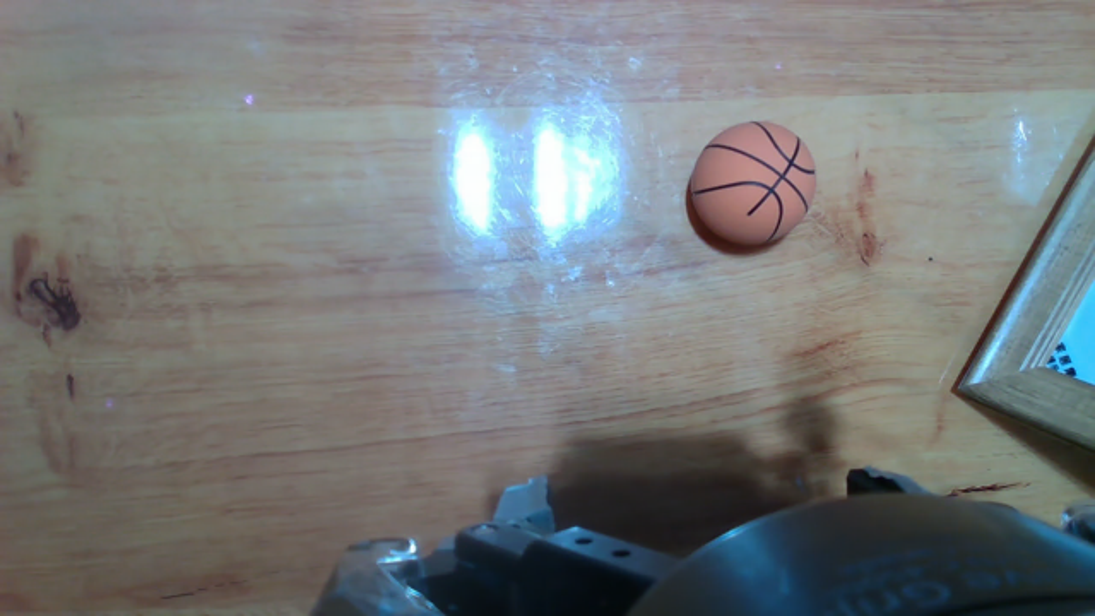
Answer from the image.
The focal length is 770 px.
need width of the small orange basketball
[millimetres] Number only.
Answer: 58
